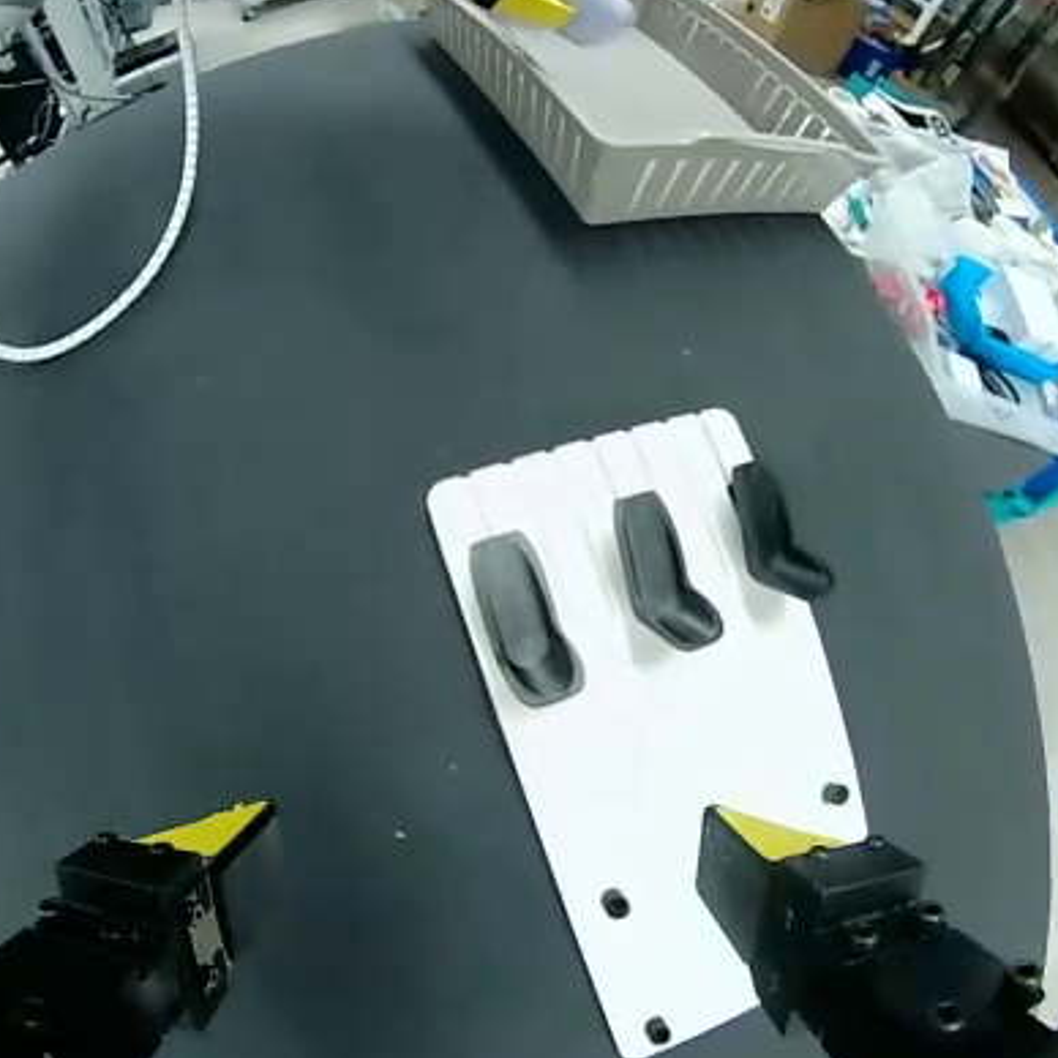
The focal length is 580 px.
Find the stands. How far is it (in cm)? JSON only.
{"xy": [666, 568], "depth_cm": 22.3}
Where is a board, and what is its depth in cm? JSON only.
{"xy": [683, 819], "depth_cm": 23.4}
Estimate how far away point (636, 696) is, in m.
0.24
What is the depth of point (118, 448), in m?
0.25
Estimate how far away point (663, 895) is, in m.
0.23
